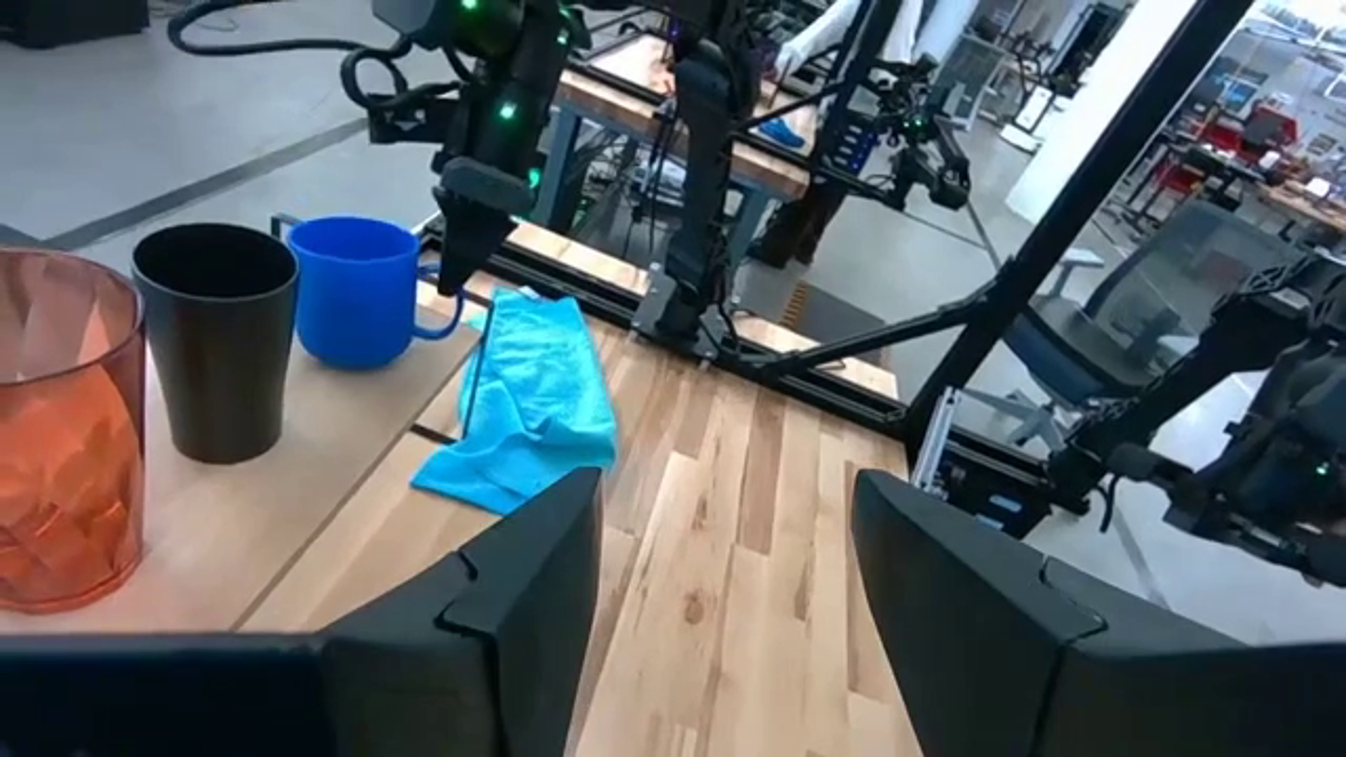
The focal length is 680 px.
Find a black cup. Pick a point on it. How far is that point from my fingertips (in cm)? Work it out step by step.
Where the fingertips would meet: at (741, 503), depth ≈ 11.0 cm
Black cup: at (215, 335), depth ≈ 35.0 cm
Ahead = object depth − fingertip depth = 35.0 − 11.0 = 24.0 cm
Right of the fingertips ≈ -25.0 cm
Down from the fingertips ≈ -4.4 cm
Straight-line distance = √(ahead² + right² + down²) = √(24.0² + (-25.0)² + (-4.4)²) = 34.9 cm
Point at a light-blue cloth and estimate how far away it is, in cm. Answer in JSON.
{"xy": [526, 400], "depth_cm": 76.3}
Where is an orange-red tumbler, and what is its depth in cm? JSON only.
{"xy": [51, 430], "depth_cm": 26.2}
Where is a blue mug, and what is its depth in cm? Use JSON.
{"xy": [354, 284], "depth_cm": 46.0}
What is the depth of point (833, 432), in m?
0.943
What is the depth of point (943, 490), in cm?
99.4
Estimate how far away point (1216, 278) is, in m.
2.358
